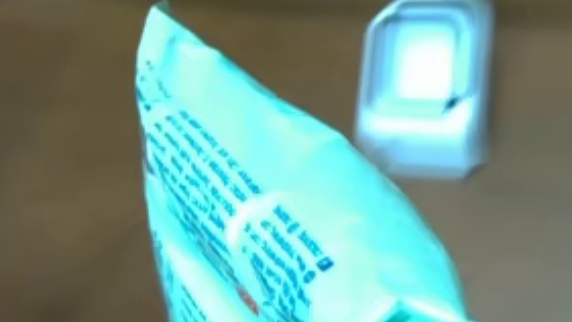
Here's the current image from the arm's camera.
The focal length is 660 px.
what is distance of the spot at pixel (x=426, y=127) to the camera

50.8 cm

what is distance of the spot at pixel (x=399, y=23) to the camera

53.1 cm

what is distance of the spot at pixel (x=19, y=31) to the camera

88.4 cm

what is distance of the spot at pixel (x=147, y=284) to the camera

61.7 cm

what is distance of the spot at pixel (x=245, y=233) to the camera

10.9 cm

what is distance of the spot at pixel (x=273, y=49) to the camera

68.8 cm

